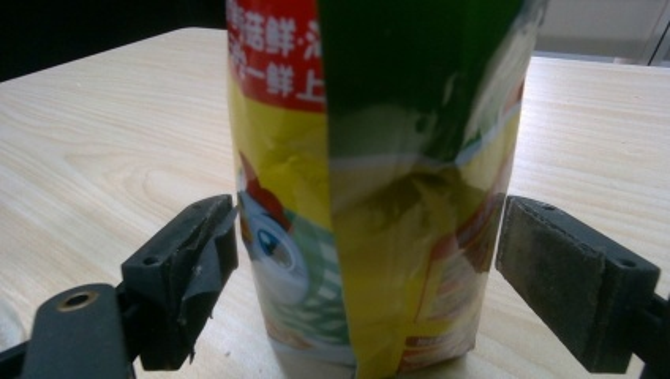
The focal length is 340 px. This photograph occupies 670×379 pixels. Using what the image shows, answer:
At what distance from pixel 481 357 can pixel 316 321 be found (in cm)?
7.8

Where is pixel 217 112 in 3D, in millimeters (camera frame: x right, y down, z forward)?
(-108, -71, 317)

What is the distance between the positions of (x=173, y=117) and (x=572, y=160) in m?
0.321

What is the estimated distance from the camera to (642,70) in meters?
0.319

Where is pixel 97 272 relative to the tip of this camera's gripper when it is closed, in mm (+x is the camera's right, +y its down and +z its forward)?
(-131, 36, 63)

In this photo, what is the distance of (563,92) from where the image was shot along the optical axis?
0.976ft

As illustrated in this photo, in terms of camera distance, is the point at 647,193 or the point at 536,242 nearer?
the point at 536,242

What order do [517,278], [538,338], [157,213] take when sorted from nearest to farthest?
1. [517,278]
2. [538,338]
3. [157,213]

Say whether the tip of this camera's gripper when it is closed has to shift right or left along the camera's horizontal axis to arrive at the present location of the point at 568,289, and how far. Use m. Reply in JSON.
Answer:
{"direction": "right", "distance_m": 0.041}

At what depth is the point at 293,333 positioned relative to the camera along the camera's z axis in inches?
3.87

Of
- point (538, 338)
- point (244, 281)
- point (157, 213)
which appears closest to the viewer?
point (538, 338)

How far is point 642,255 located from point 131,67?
54.1 centimetres

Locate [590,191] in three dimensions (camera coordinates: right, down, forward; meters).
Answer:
(0.146, 0.001, 0.194)

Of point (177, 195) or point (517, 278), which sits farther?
point (177, 195)

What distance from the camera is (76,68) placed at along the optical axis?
0.469 meters

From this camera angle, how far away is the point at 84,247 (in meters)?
0.191

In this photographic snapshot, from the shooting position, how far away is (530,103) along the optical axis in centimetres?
28.5

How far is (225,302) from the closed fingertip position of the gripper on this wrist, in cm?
8.5

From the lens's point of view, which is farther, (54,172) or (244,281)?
(54,172)

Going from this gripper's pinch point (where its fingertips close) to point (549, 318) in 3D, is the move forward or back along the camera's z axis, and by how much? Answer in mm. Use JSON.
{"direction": "back", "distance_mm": 35}

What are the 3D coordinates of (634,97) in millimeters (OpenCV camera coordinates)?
(247, -76, 280)

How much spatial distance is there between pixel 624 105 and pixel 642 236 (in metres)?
0.160

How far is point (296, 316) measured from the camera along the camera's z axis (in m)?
0.088

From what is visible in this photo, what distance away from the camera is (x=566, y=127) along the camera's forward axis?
0.252 metres

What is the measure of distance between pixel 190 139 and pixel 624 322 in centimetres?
28.4

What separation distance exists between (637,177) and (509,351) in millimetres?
150

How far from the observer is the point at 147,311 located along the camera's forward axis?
64mm
